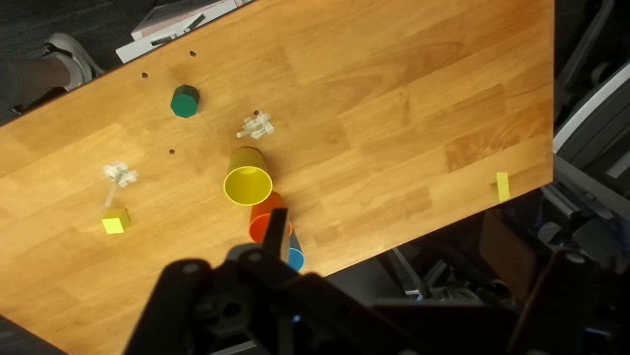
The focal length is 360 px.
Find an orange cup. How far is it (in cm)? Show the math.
Location: (261, 210)
Edges: (250, 234), (277, 193)
Apparent size = sqrt((277 - 250)^2 + (234 - 193)^2) = 49 px
True size: about 9.1 cm
Depth = focal length * true size / apparent size = 360 * 9.1 / 49 = 66.9 cm
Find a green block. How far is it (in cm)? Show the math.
Location: (184, 102)
Edges: (181, 116), (189, 86)
Apparent size = sqrt((189 - 181)^2 + (116 - 86)^2) = 31 px
True size: about 4.8 cm
Depth = focal length * true size / apparent size = 360 * 4.8 / 31 = 55.7 cm
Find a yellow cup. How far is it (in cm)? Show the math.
Location: (248, 184)
Edges: (234, 151), (255, 204)
Apparent size = sqrt((255 - 234)^2 + (204 - 151)^2) = 57 px
True size: about 9.8 cm
Depth = focal length * true size / apparent size = 360 * 9.8 / 57 = 61.9 cm
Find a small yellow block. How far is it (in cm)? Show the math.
Location: (116, 222)
Edges: (115, 209), (117, 233)
Apparent size = sqrt((117 - 115)^2 + (233 - 209)^2) = 24 px
True size: about 4.4 cm
Depth = focal length * true size / apparent size = 360 * 4.4 / 24 = 66.0 cm
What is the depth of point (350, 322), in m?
0.081
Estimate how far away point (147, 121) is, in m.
0.580
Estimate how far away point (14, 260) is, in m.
0.686
